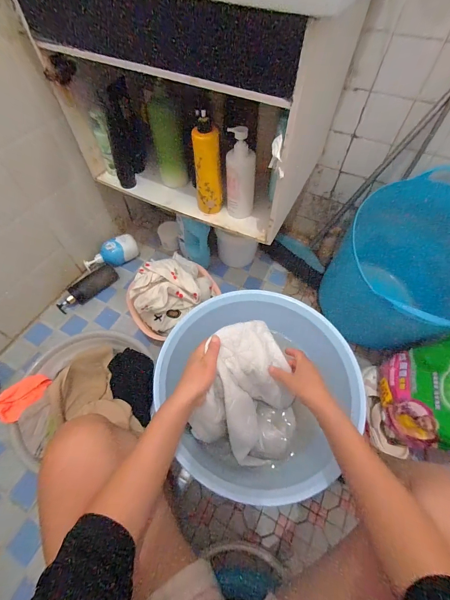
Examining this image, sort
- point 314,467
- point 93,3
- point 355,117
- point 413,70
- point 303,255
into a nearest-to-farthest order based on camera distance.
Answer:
point 314,467 → point 93,3 → point 413,70 → point 355,117 → point 303,255

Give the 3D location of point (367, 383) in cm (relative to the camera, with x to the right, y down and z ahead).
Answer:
(41.3, 24.2, 77.2)

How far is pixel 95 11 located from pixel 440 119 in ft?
2.658

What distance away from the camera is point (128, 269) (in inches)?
41.67

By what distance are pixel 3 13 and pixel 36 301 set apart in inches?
28.17

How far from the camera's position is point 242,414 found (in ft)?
1.601

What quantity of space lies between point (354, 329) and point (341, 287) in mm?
149

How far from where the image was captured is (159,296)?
2.462ft

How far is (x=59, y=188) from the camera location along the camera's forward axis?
83.7 cm

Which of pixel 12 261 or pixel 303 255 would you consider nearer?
pixel 12 261

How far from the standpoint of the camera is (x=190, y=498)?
67.7 centimetres

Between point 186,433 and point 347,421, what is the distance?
31.0 centimetres

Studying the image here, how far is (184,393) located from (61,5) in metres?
0.787

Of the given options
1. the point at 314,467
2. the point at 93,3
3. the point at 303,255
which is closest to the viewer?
the point at 314,467

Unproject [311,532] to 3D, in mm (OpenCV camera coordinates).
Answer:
(208, 559, 642)

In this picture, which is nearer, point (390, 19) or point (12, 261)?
point (390, 19)

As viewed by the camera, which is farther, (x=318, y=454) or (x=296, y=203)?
(x=296, y=203)

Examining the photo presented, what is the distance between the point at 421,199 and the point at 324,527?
0.941 m

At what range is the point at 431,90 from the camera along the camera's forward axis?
65.1cm

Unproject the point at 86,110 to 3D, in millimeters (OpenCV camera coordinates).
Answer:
(-357, -487, 685)

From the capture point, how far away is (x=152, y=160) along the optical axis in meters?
0.770

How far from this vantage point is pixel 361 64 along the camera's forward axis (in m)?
0.678

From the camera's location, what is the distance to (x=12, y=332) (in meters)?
0.855
